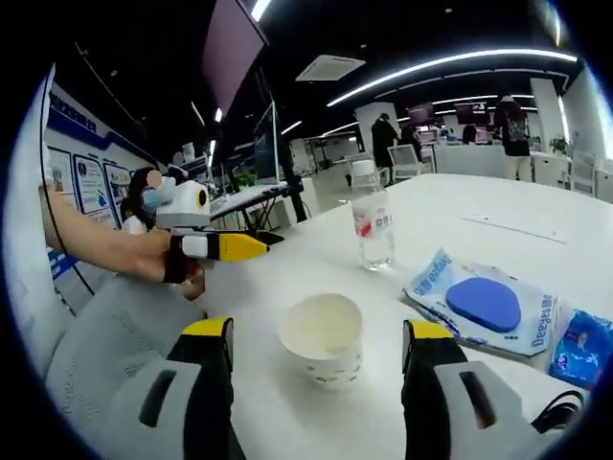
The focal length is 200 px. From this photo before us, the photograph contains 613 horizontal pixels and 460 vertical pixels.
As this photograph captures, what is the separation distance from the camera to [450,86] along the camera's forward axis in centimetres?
323.5

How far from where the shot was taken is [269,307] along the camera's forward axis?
0.996 ft

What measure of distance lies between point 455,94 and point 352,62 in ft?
10.569

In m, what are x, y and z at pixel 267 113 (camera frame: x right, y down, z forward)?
(-0.148, -0.372, 0.535)

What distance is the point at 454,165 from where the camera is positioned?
0.903 m

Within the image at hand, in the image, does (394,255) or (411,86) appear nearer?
(394,255)

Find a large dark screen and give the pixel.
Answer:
(230, 48)

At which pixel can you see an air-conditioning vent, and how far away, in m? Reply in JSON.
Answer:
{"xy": [330, 67], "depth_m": 2.436}

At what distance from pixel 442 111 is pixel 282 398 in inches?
232.13

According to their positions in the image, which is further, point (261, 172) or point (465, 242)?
point (261, 172)

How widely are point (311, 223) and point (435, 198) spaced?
16.78 inches

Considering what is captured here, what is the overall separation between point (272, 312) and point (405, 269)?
223 millimetres

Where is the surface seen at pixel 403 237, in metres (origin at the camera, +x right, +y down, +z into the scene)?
(0.190, 0.008, 0.408)

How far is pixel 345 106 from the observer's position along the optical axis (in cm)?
470.8

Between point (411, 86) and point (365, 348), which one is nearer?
point (365, 348)

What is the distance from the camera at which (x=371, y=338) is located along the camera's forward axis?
203 millimetres

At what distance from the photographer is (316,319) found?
0.170 m

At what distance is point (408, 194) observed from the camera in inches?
27.87

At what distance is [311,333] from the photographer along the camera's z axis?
0.545 ft
